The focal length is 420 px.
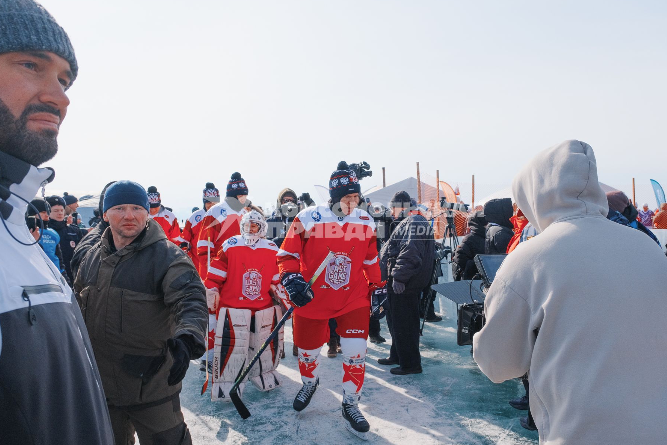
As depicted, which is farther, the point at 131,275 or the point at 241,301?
the point at 241,301

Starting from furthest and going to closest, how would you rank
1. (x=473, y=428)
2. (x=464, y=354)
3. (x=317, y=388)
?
(x=464, y=354)
(x=317, y=388)
(x=473, y=428)

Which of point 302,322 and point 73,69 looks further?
point 302,322

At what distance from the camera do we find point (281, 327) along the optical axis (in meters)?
4.23

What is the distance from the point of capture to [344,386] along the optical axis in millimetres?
3736

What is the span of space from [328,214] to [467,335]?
1748 millimetres

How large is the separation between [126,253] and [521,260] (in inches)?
80.2

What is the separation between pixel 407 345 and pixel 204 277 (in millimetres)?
2720

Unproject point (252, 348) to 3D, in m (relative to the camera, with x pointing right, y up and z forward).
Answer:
(-0.83, -1.29, 4.35)

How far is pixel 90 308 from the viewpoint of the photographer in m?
2.34

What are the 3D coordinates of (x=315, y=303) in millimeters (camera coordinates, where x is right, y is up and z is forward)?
(-157, -722, 3761)

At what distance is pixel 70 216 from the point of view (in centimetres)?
888

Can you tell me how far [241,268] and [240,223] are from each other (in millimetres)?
561

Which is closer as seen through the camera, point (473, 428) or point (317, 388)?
point (473, 428)

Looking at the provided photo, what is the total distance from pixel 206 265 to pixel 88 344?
426 cm

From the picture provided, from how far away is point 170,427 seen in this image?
2383 millimetres

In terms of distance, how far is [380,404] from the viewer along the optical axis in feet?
13.3

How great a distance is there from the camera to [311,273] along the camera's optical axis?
3872 millimetres

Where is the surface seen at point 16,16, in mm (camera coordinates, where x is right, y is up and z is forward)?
(-760, 492, 1016)

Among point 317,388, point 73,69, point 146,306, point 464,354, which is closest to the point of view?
point 73,69

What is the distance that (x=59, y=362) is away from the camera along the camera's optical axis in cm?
92

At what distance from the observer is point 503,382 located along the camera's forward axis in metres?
4.50

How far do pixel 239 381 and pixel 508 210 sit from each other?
3.66m
